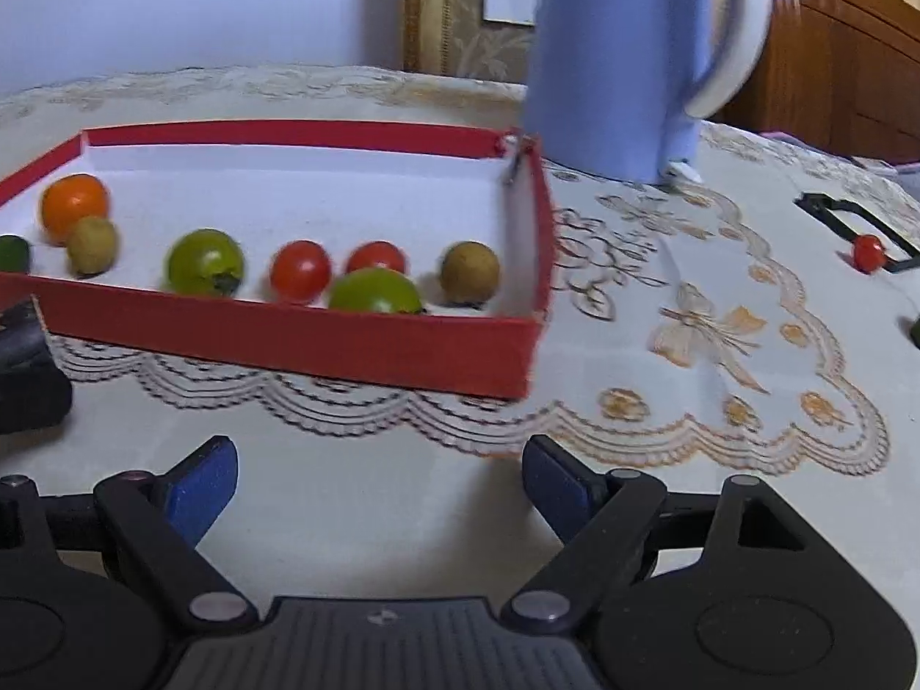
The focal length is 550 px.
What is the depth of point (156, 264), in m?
0.26
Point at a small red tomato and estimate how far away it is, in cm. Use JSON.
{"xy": [299, 272], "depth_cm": 21.9}
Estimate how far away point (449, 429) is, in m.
0.18
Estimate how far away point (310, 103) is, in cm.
50.1
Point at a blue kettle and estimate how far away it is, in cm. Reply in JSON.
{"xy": [625, 73], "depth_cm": 32.2}
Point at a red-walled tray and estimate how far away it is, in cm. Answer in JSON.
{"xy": [270, 183], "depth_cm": 32.8}
